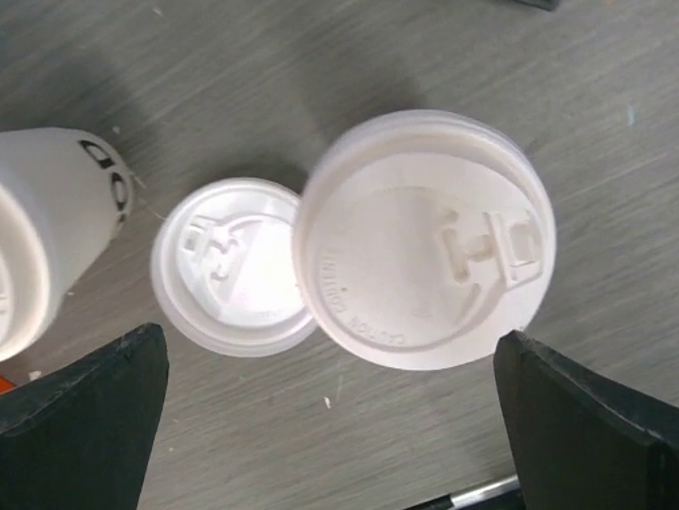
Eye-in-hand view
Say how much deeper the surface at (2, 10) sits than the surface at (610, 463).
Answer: 19.6 cm
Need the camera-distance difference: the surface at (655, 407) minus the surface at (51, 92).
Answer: -20.3 cm
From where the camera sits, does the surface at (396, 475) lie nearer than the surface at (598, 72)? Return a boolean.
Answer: false
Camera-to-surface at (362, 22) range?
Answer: 27.2 cm
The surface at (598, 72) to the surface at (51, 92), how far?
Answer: 27.0 cm
